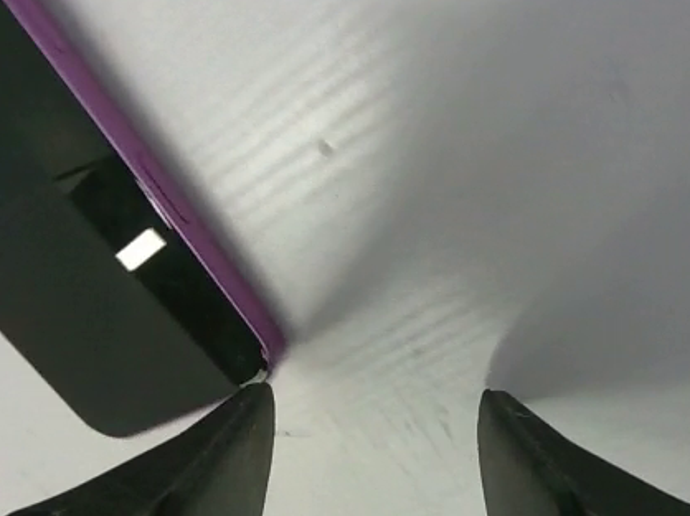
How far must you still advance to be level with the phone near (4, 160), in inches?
1.4 inches from the fingertips.
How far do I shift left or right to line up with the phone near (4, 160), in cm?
Around 8.1 centimeters left.
